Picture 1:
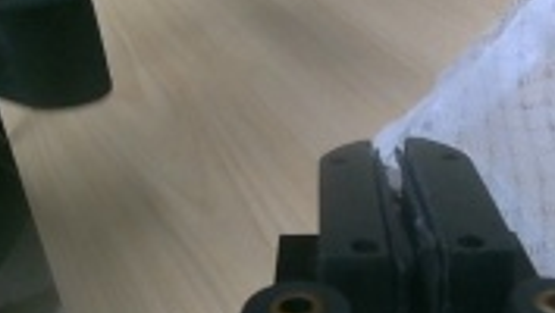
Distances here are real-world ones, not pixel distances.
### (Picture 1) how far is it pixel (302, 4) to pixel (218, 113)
4.9cm

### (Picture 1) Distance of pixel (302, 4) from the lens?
23.9cm

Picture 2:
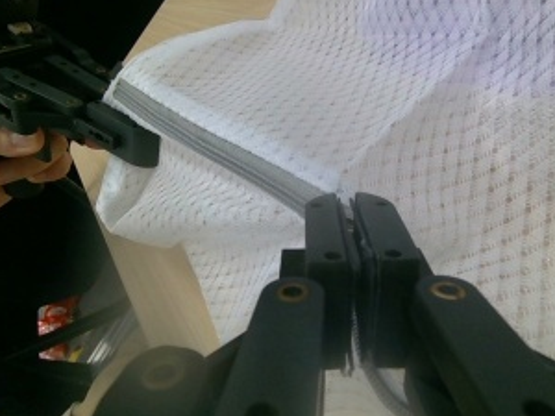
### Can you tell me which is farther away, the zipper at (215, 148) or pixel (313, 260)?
The zipper at (215, 148)

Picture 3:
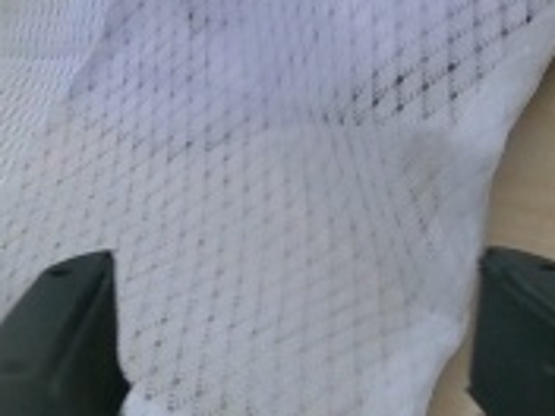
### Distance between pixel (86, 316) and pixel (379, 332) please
10.0cm

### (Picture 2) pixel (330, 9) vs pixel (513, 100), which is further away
Pixel (330, 9)

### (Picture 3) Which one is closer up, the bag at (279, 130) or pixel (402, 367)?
Pixel (402, 367)

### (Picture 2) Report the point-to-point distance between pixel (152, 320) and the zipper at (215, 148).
15.6cm

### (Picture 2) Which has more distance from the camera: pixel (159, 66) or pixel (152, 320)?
Pixel (152, 320)

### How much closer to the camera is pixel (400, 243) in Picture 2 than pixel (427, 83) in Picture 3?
10.0cm

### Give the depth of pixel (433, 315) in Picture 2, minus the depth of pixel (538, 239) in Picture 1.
-8.6cm

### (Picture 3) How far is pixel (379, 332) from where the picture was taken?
16.9cm

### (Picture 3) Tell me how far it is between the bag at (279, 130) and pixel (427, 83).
4.5cm

